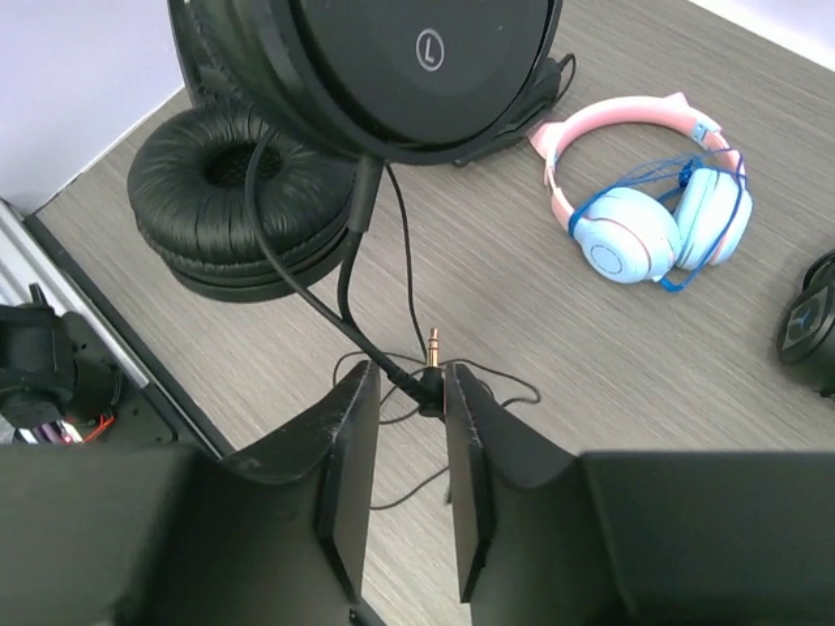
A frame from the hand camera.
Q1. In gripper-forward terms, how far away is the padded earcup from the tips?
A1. That'd be 36 mm.

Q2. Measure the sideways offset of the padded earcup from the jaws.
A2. Best guess: 52 mm to the left.

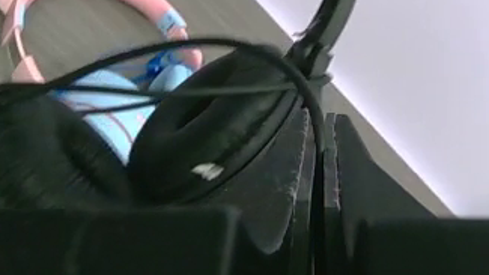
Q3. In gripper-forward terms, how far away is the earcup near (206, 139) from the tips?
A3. That'd be 18 mm.

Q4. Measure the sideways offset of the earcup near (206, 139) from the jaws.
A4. Best guess: 38 mm to the left.

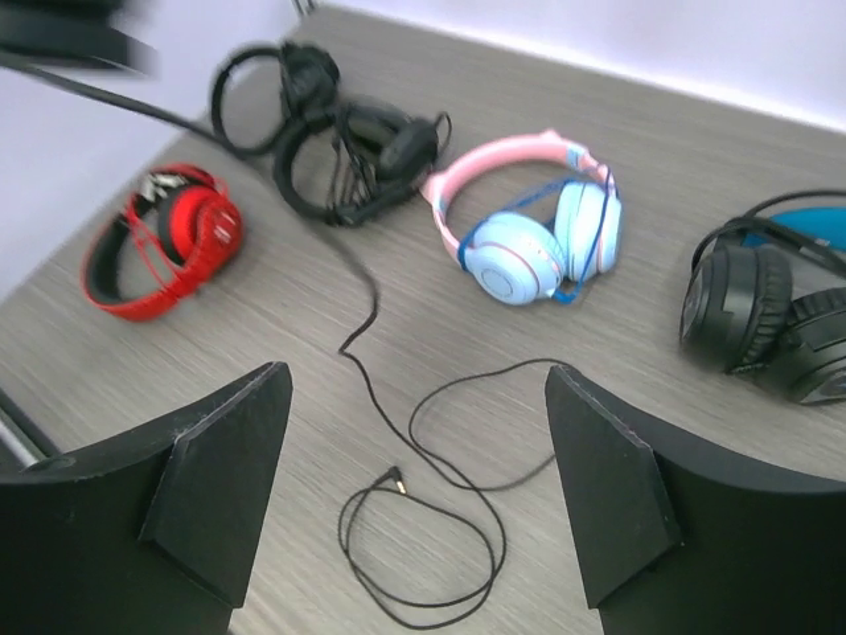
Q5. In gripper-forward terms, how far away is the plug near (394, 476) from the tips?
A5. That'd be 96 mm.

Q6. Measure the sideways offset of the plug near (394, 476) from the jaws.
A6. Best guess: 24 mm to the left.

